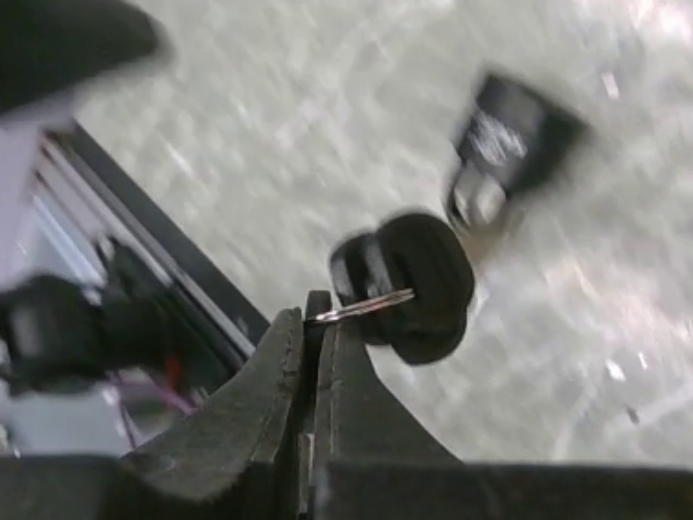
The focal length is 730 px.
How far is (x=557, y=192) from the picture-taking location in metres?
0.376

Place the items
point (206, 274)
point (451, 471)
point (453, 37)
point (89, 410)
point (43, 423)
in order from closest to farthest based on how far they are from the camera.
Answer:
point (451, 471) → point (453, 37) → point (206, 274) → point (89, 410) → point (43, 423)

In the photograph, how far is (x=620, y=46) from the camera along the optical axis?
1.145 ft

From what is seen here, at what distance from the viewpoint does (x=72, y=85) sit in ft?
0.664

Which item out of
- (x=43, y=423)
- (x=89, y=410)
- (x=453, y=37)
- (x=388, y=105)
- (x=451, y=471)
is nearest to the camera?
(x=451, y=471)

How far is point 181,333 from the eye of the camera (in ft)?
1.970

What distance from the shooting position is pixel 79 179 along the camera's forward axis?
28.28 inches

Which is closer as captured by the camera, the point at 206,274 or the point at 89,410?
the point at 206,274

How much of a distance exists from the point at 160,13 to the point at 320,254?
11.02 inches

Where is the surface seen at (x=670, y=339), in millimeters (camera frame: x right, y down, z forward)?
(152, 37, 341)

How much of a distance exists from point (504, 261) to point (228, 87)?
0.273m

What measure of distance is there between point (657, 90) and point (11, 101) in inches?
10.98

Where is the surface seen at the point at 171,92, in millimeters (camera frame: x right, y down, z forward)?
(-149, -143, 610)

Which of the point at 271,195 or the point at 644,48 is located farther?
the point at 271,195

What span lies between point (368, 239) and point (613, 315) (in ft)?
0.780

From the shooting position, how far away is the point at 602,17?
0.355 meters

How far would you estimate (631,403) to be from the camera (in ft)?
1.166

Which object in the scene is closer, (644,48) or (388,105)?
(644,48)

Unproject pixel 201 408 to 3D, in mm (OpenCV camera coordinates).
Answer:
(-19, 19, 94)

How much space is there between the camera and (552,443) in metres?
0.386

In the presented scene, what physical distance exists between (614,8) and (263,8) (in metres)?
0.267

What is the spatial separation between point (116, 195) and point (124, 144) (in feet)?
0.163

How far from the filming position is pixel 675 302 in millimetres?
339
